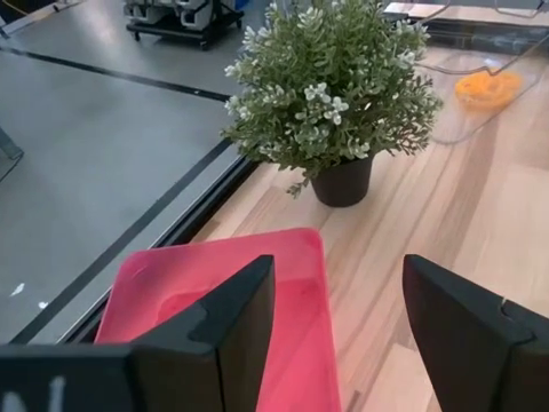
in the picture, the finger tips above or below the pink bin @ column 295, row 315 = Above.
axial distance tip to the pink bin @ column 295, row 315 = 20.8 cm.
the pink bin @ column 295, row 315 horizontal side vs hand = Left.
